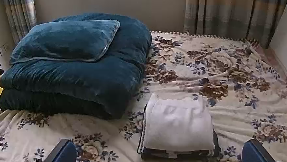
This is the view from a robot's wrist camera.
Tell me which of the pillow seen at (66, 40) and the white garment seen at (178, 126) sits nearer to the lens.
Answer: The white garment
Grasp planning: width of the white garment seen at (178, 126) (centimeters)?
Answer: 26.7 centimeters
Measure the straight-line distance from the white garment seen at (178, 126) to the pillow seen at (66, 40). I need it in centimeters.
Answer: 75.9 centimeters
